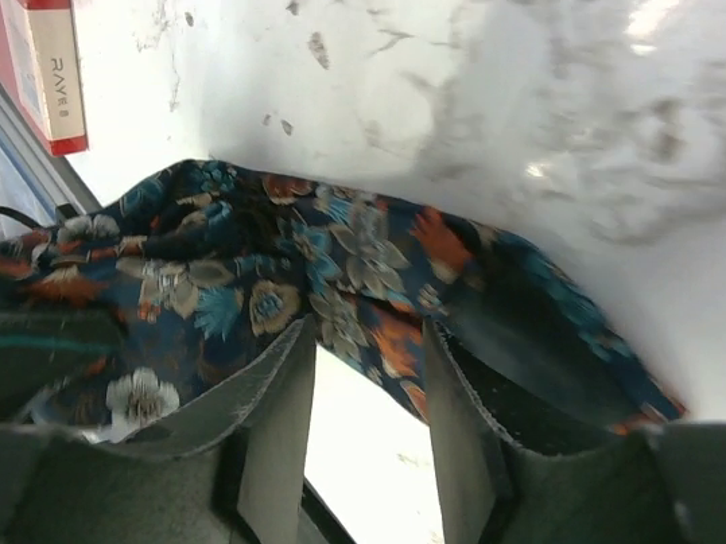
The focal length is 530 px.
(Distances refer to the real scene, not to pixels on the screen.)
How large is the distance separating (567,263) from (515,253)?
0.013 meters

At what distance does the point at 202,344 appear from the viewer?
0.171 m

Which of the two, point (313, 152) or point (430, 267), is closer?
point (430, 267)

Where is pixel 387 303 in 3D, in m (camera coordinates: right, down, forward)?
(0.008, 0.010, 0.165)

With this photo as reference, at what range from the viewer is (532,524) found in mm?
56

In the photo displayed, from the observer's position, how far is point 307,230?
18.0 cm

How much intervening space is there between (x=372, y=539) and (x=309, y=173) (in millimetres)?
192

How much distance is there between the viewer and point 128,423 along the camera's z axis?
0.172 m

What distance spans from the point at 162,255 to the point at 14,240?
0.044m

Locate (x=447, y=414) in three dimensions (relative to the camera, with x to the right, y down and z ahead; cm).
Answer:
(1.6, 2.7, 10.1)

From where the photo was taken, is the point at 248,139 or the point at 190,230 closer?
the point at 190,230

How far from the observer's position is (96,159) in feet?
1.098

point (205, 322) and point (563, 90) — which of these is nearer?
point (563, 90)

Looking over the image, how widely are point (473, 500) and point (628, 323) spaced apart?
2.76 inches

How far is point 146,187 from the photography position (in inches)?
7.49

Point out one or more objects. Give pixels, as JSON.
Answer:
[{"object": "tie", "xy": [255, 271]}]

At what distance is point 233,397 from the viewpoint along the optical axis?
91mm

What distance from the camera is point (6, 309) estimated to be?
151 mm
